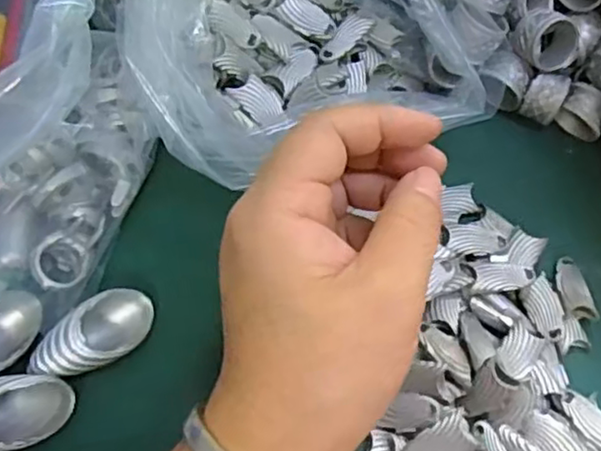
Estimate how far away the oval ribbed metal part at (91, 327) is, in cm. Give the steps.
Edge pixels: (29, 371), (152, 301)
Real size ≈ 5.5 cm
Size in pixels = √((152 − 29)² + (371 − 301)²) = 142 px
Focal length ≈ 660 px
Depth = focal length × real size / size in pixels = 660 × 5.5 / 142 = 25.6 cm
